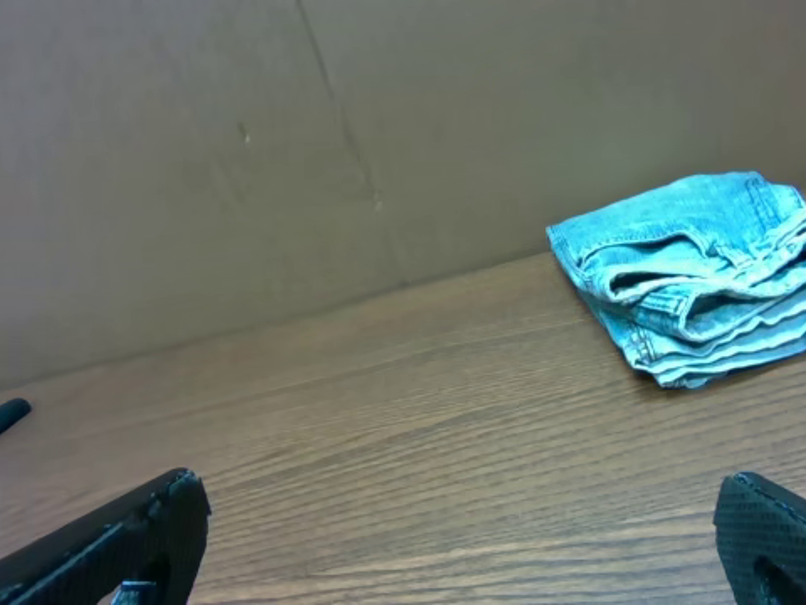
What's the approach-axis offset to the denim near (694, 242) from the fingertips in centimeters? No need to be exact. 35
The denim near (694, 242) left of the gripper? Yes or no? No
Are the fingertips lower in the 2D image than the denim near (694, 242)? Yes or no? Yes
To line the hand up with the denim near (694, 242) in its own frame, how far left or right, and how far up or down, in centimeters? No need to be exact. right 19, then down 7
